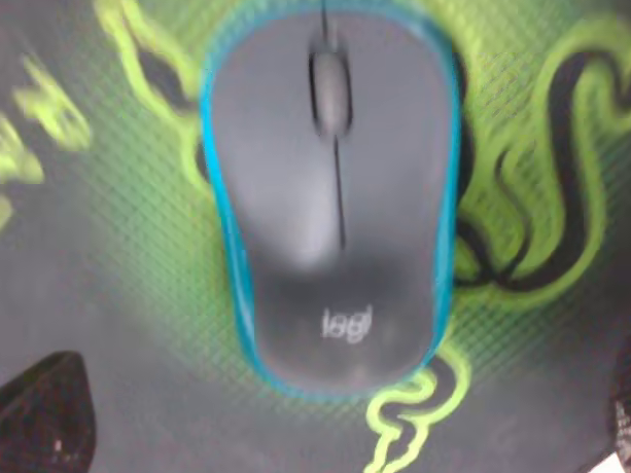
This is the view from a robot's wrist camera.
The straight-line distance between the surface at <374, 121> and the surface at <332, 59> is 17 mm.
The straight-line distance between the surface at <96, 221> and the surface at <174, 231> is 21 mm.
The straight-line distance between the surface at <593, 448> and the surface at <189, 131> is 165 mm.
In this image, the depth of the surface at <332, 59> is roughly 145 mm.
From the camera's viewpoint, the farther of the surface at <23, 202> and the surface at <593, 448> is the surface at <593, 448>.
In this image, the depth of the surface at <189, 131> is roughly 168 mm.
